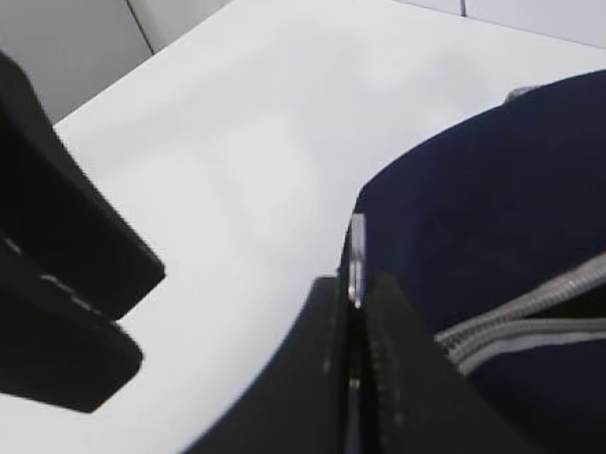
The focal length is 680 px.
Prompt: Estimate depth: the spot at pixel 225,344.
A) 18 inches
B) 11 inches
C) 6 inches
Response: A

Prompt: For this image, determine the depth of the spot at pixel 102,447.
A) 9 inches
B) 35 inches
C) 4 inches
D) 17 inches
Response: D

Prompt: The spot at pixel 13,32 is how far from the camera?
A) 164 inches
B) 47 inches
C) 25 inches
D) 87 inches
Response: B

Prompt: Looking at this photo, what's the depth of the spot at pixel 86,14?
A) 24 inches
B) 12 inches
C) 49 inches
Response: C

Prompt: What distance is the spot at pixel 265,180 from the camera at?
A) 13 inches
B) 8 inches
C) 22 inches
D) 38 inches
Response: C

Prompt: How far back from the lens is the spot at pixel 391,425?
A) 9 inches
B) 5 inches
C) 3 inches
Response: C

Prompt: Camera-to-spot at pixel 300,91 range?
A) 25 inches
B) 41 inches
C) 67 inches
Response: A

